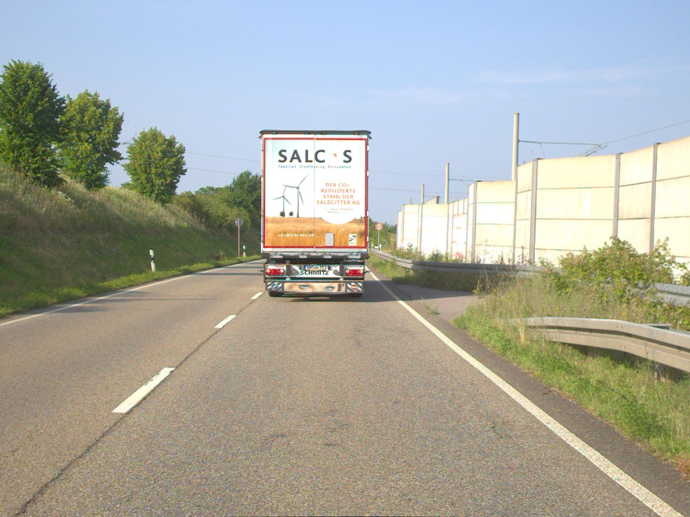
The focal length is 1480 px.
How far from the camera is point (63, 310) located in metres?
28.6

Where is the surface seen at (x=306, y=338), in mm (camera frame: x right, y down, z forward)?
(-576, 1188, 21978)

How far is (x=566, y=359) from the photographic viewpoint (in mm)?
15934

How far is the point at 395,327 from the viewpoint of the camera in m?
25.2

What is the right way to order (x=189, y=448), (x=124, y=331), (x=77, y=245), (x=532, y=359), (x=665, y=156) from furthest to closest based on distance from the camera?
(x=77, y=245), (x=665, y=156), (x=124, y=331), (x=532, y=359), (x=189, y=448)

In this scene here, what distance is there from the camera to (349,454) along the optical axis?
34.0 ft

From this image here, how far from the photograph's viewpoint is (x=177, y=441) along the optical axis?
10967 millimetres

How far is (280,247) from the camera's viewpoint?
3417 centimetres

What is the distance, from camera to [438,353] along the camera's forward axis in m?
19.5

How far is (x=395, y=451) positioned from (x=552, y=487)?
1766 millimetres

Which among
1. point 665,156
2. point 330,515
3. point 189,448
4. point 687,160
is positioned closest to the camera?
point 330,515

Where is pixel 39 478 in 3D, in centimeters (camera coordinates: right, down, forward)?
(-192, 138, 928)

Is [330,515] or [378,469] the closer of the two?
[330,515]

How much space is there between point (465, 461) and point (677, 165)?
101ft

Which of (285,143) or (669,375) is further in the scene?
(285,143)

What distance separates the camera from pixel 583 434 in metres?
11.5

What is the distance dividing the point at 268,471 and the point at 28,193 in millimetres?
49508

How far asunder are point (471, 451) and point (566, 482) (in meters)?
1.50

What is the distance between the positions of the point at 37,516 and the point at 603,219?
132 feet

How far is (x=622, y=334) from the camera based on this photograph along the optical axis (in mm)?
15377

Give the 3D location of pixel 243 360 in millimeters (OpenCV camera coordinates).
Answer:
(-1251, 1243, 18129)

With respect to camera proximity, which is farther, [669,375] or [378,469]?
[669,375]

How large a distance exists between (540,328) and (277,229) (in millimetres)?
14557
